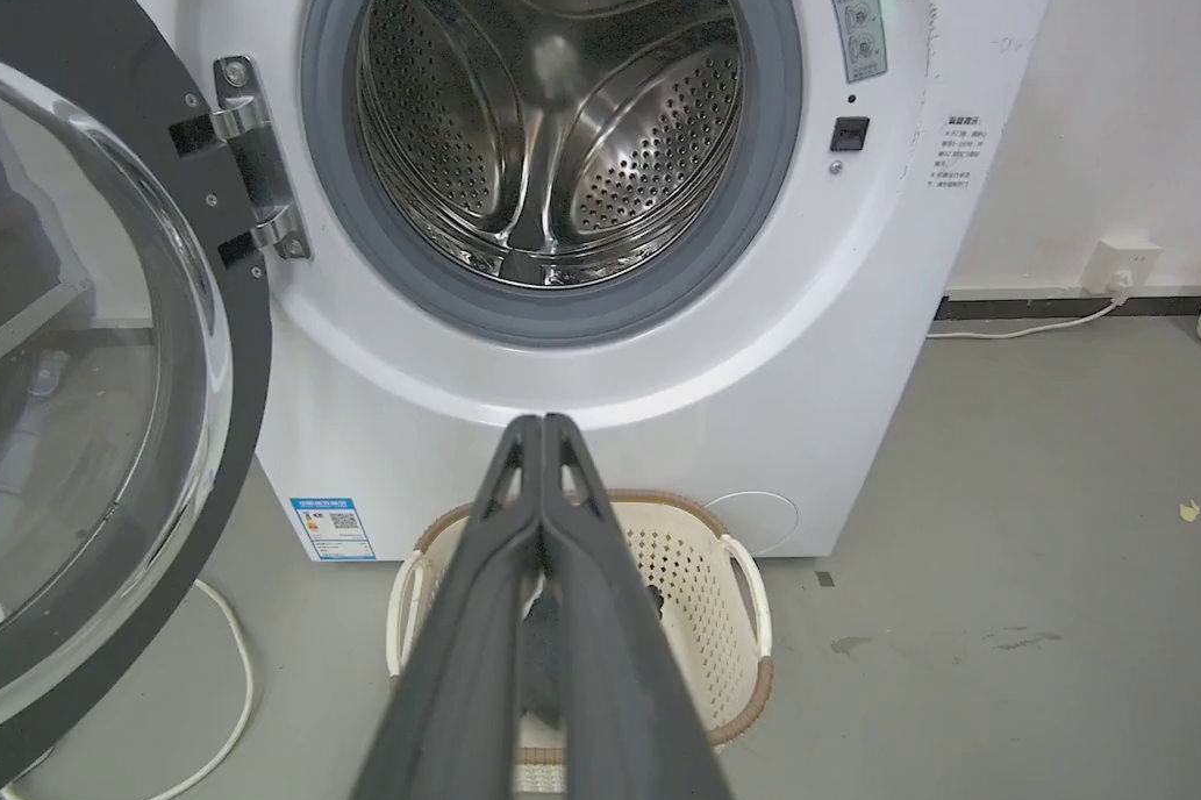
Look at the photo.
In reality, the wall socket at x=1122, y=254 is 4.1 inches wide.
